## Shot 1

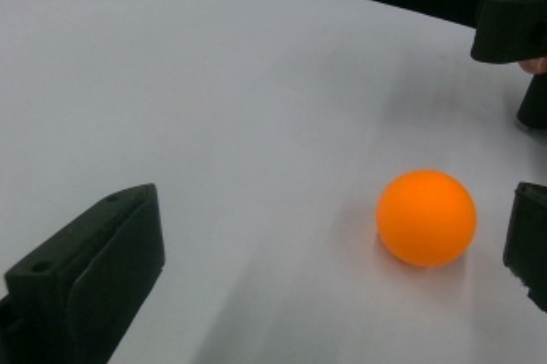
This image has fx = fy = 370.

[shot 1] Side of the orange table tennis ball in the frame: right.
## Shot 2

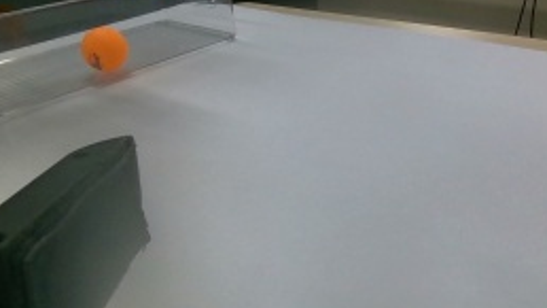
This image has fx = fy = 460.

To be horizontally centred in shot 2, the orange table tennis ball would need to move right.
